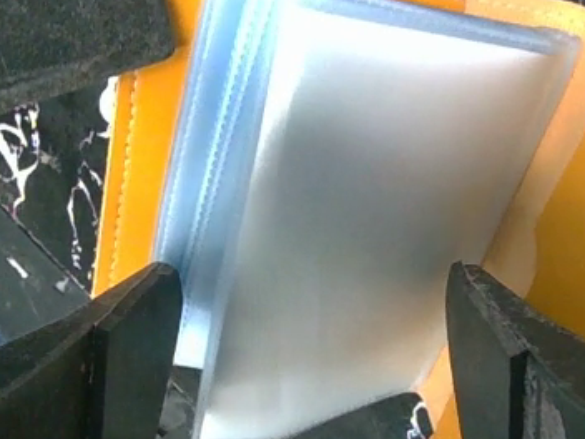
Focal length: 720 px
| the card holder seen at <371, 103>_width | 63 mm. |
